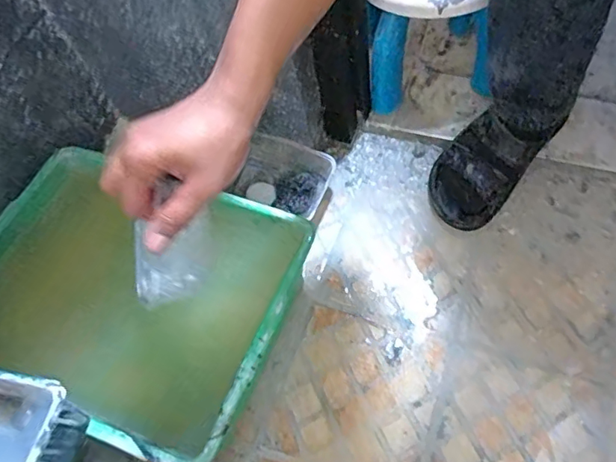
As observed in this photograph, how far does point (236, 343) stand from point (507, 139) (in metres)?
0.459

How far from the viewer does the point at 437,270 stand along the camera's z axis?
734mm

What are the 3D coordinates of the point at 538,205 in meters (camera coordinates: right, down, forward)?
(0.351, -0.038, 0.760)

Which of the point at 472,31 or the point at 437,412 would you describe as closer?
the point at 437,412

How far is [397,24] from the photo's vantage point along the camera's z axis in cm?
72.0

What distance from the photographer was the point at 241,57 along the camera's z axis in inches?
15.76

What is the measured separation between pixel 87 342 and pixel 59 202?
195 mm

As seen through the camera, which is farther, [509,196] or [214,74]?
[509,196]

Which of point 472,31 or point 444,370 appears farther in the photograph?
point 472,31

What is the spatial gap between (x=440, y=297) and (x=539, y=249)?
0.164 m

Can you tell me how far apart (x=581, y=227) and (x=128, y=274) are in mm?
652

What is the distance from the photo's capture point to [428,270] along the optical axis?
28.98 inches

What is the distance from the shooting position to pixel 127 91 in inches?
33.22

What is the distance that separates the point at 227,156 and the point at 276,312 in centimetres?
23.8

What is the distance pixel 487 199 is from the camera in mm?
723

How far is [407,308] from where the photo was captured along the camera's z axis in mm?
715

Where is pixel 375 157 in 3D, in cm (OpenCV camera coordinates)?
(11.1, -11.9, 83.4)

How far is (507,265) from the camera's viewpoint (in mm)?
723

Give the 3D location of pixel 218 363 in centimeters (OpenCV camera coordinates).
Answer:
(-10.8, 16.5, 67.5)

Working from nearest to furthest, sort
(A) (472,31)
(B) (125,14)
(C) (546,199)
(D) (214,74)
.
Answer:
(D) (214,74)
(B) (125,14)
(C) (546,199)
(A) (472,31)

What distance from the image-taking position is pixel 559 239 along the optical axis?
0.733m

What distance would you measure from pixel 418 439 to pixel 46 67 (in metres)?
0.700

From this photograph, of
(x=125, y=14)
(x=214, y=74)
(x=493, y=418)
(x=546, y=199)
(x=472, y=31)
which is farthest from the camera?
(x=472, y=31)
